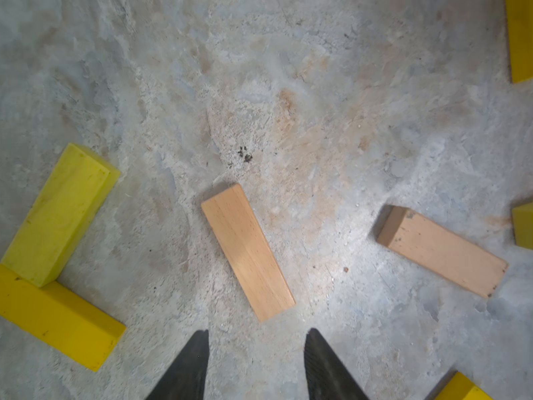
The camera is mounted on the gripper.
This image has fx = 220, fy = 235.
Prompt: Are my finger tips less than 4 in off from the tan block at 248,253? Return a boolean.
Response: True

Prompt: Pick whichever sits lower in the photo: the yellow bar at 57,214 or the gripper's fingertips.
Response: The gripper's fingertips

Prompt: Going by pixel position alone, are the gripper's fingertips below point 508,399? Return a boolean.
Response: False

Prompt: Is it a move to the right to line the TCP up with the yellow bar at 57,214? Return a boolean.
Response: False

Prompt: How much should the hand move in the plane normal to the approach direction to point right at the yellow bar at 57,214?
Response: Left by 4.8 in, up by 0.9 in

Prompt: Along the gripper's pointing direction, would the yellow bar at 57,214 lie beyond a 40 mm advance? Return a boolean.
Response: True

